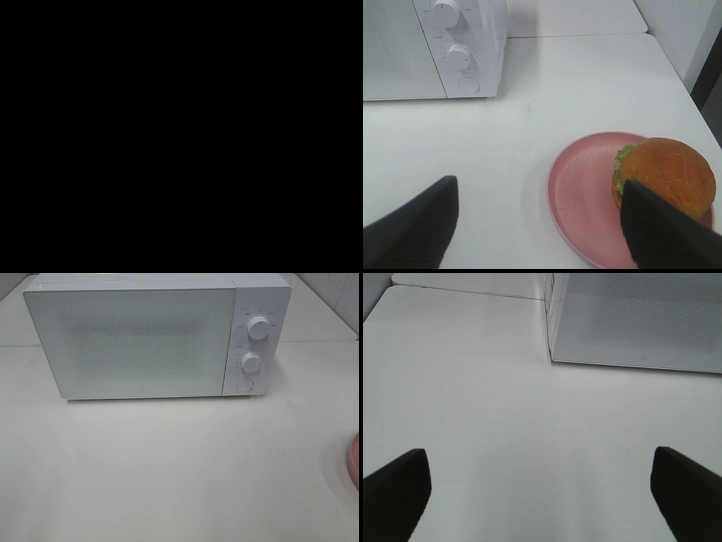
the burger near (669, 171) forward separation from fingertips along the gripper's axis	16.0 cm.
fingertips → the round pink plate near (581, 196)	28.2 cm.
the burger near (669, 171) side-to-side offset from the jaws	Right by 13.8 cm.
